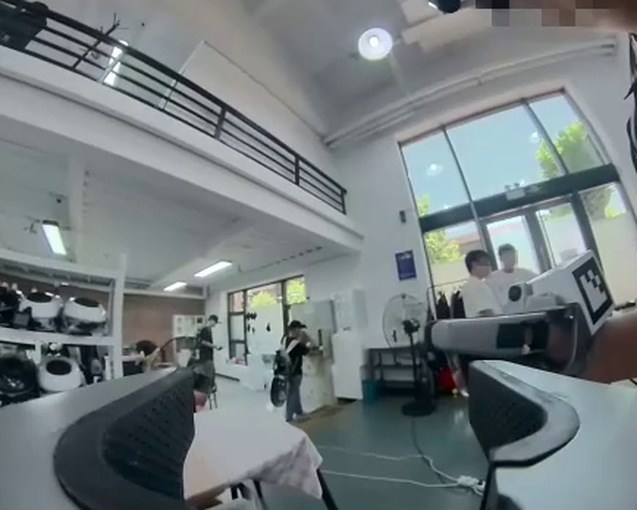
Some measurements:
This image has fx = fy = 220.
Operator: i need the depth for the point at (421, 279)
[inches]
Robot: 129.1 in.
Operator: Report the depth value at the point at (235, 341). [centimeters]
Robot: 618.3 cm.
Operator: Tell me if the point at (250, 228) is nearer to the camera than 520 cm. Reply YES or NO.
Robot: YES.
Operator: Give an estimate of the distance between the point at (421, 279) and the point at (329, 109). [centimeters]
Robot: 407.9 cm.
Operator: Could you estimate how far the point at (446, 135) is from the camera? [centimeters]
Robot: 363.3 cm.
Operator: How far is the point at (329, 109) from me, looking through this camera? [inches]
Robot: 176.4 in.
